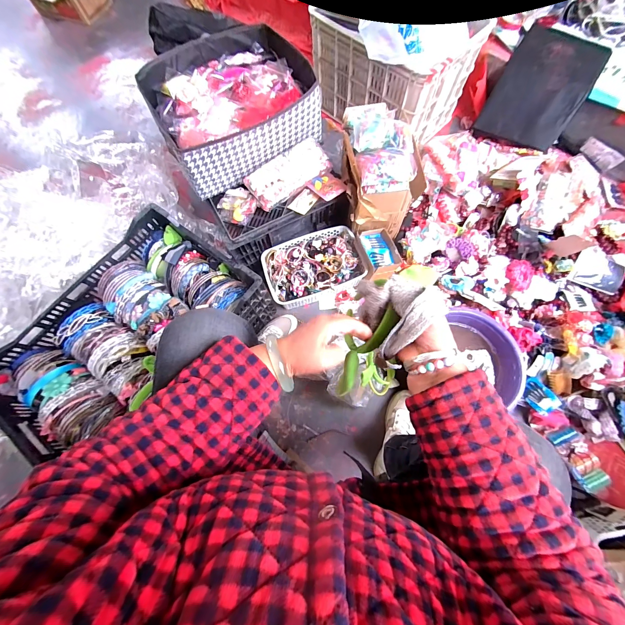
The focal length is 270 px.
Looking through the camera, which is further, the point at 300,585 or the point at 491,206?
the point at 491,206

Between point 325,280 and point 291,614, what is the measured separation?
2.337 feet

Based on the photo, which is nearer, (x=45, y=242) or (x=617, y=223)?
(x=45, y=242)

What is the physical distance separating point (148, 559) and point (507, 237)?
1079 mm

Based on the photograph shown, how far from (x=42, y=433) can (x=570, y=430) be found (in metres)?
1.312

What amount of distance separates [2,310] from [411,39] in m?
1.253

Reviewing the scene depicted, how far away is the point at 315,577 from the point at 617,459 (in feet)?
3.368

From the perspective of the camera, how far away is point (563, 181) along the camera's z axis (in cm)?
90.0

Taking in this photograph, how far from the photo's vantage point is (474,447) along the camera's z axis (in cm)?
26.8

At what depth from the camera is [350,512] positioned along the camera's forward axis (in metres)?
0.235

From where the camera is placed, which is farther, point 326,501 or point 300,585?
point 326,501

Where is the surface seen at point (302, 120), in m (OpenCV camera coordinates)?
(-0.026, -0.505, 0.715)

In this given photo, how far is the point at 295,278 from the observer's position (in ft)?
2.597

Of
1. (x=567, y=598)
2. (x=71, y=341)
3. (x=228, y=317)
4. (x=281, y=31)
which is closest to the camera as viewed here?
(x=567, y=598)

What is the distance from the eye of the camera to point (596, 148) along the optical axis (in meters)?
0.992

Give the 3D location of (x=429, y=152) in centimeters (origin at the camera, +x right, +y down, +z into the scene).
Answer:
(41.5, -57.0, 96.5)

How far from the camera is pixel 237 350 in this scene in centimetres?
30.9

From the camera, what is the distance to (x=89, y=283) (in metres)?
0.714

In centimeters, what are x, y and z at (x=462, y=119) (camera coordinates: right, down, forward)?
(61.7, -79.5, 111.9)

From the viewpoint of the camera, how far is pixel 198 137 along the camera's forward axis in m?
0.665

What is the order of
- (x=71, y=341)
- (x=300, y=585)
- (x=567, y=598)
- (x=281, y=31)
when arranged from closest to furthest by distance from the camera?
(x=300, y=585), (x=567, y=598), (x=71, y=341), (x=281, y=31)

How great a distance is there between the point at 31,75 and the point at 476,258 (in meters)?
2.201

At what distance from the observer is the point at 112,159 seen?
932 millimetres
